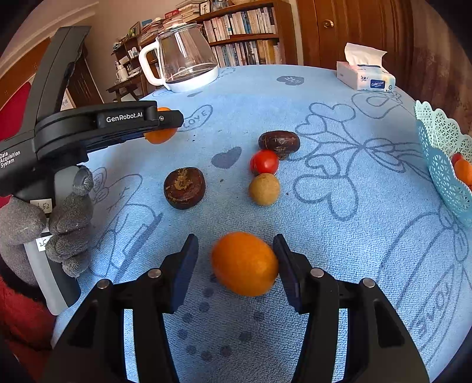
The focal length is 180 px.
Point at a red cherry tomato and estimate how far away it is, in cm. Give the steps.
Pixel: (264, 162)
Edge pixels: (250, 162), (279, 162)
Size in the image = 279 - 250 = 29 px
True size ≈ 2.6 cm
Depth = focal length * true size / size in the image = 180 * 2.6 / 29 = 16.1 cm
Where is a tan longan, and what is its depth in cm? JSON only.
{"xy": [264, 189], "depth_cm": 13.8}
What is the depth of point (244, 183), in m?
0.17
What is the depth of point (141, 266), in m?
0.13
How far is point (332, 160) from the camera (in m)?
0.17
